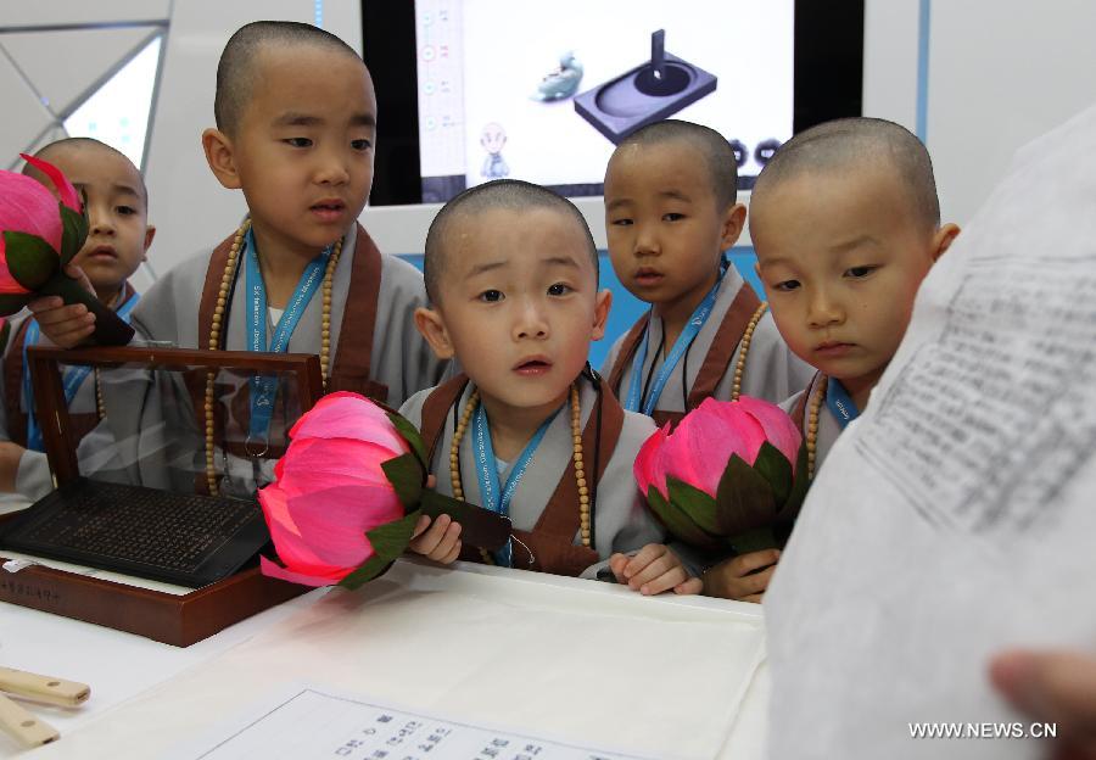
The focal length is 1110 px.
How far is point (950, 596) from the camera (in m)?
0.50
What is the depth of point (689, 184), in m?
1.32
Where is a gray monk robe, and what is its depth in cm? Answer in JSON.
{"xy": [186, 322], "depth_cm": 120.3}
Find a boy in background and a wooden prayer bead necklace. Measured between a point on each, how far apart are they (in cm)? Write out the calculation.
Boy in background: pixel (285, 244), depth ≈ 121.8 cm
Wooden prayer bead necklace: pixel (222, 318), depth ≈ 117.2 cm
Gap in the image plane ≈ 10.1 cm
Depth gap = 121.8 - 117.2 = 4.6 cm
Straight-line distance = √(gap in the image plane² + depth gap²) = √(10.1² + 4.6²) = 11.1 cm
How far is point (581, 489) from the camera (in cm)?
96.7
